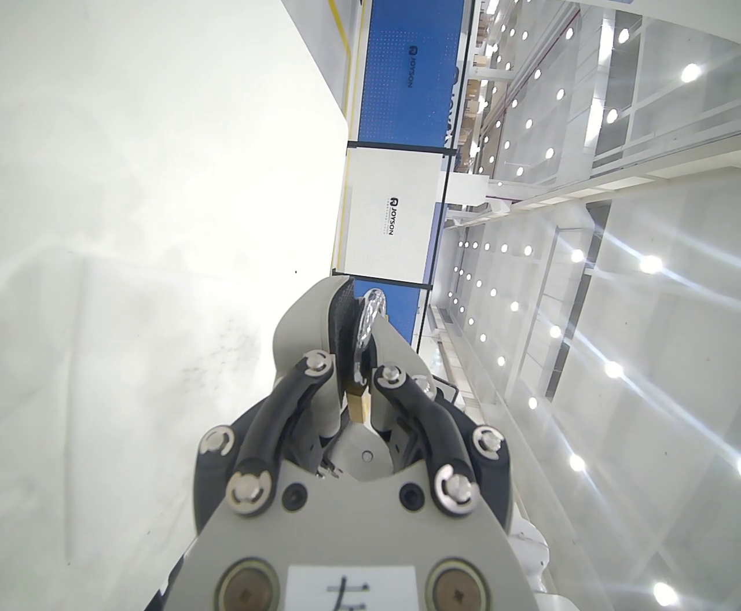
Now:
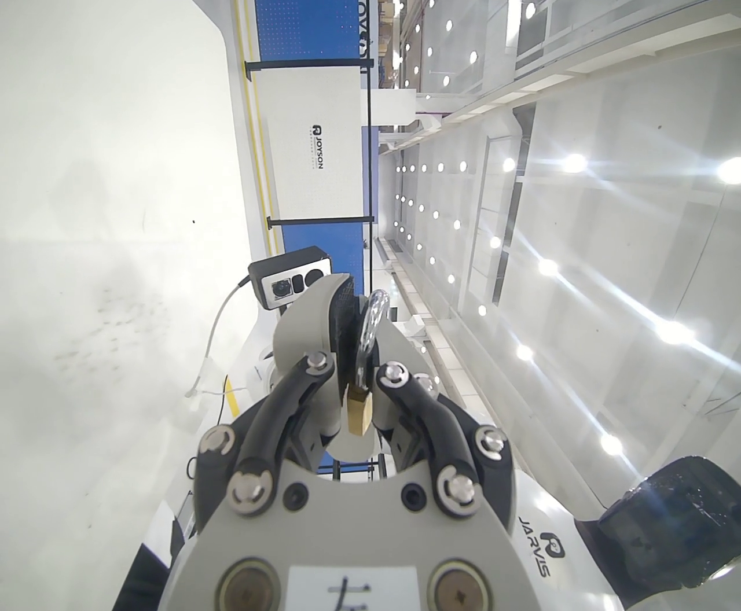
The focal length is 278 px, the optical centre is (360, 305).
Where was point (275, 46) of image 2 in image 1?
[372, 130]
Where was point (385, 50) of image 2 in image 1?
[464, 140]
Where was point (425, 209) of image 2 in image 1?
[482, 285]
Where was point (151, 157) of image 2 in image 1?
[283, 218]
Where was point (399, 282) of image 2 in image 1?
[444, 353]
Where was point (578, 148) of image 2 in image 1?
[655, 249]
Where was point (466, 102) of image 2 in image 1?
[538, 193]
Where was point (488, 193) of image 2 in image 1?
[553, 280]
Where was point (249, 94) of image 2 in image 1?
[345, 166]
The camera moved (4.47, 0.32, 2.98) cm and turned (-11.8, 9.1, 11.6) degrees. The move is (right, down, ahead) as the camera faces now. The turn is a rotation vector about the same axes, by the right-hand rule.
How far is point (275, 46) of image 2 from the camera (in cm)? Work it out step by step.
In image 1: (372, 130)
Lens distortion: too large to triangulate
Estimated depth ≈ 235.5 cm
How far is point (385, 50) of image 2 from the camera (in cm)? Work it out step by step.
In image 1: (464, 140)
Lens distortion: too large to triangulate
Estimated depth ≈ 1045.6 cm
